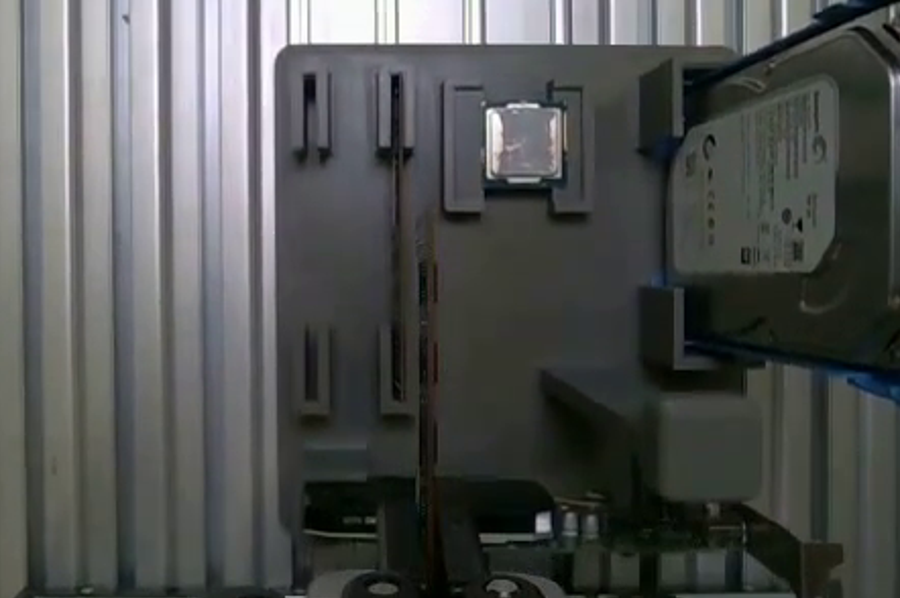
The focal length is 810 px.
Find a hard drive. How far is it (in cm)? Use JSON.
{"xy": [817, 210], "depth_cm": 24.4}
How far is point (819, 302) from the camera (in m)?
0.244
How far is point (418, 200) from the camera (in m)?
0.349
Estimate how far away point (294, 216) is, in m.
0.349
